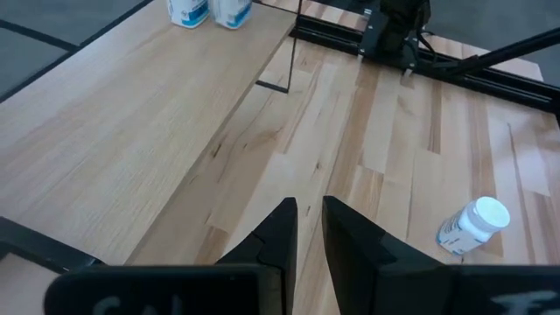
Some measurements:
Q: What depth does the camera see the stubby translucent white bottle near (467, 230) at?
A) 34 cm B) 21 cm C) 54 cm
A: A) 34 cm
Q: Relative to the hand, does the stubby translucent white bottle near (467, 230) fall on the left or right?
A) left B) right
A: B) right
Q: in my own camera frame should I move up or down so I'm pointing straight at the stubby translucent white bottle near (467, 230)
A) up B) down
A: B) down
